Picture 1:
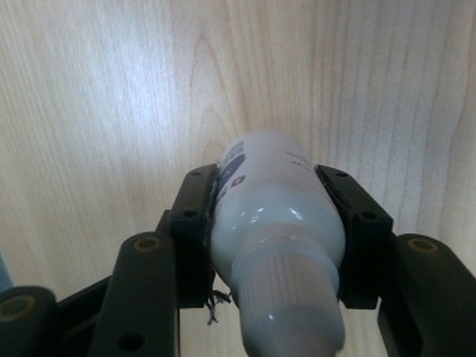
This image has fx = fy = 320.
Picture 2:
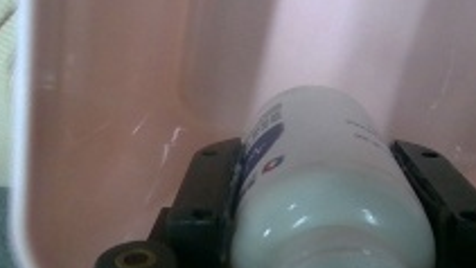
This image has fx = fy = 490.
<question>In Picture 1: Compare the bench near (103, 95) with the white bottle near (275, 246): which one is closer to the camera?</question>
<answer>The white bottle.</answer>
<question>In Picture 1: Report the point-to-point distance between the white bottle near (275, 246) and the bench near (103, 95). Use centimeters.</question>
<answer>11.5 centimetres.</answer>
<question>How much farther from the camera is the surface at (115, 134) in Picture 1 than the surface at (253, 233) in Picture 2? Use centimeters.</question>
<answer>7.5 centimetres.</answer>
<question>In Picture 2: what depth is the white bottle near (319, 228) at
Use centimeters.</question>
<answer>7.1 centimetres.</answer>
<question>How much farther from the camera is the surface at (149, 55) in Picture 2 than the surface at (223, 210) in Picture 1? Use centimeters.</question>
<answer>12.4 centimetres.</answer>
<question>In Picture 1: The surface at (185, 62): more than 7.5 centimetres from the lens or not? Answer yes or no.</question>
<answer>Yes.</answer>
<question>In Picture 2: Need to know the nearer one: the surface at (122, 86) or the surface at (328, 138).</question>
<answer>The surface at (328, 138).</answer>
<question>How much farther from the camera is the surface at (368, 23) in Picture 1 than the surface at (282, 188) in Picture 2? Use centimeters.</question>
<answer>5.7 centimetres.</answer>
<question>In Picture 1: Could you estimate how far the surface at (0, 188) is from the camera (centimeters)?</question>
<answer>16.1 centimetres.</answer>
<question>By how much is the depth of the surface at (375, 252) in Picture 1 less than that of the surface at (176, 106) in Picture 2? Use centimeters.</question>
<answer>14.3 centimetres.</answer>
